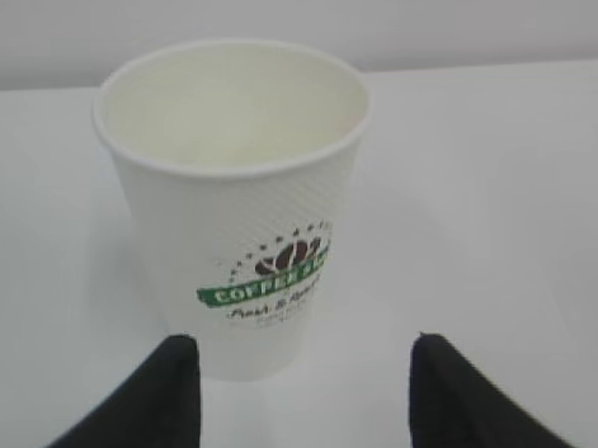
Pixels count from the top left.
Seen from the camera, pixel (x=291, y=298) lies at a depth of 233 mm.
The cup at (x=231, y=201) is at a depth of 181 mm.
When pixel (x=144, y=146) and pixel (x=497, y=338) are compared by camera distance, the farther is pixel (x=497, y=338).
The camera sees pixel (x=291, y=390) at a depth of 259 mm.
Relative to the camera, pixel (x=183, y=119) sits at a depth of 242 mm.
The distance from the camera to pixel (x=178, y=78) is 232 mm.
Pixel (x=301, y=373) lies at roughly 266 mm from the camera.
